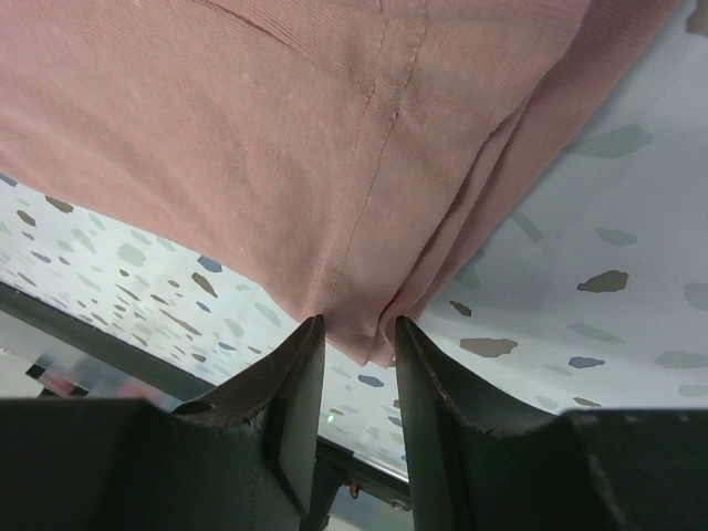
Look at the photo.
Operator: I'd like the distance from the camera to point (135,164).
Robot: about 5.9 in
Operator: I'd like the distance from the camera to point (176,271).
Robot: about 8.7 in
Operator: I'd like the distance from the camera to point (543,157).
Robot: about 3.5 in
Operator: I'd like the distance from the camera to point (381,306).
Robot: about 5.6 in
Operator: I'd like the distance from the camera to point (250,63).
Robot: about 3.9 in
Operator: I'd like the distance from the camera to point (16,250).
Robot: about 12.5 in
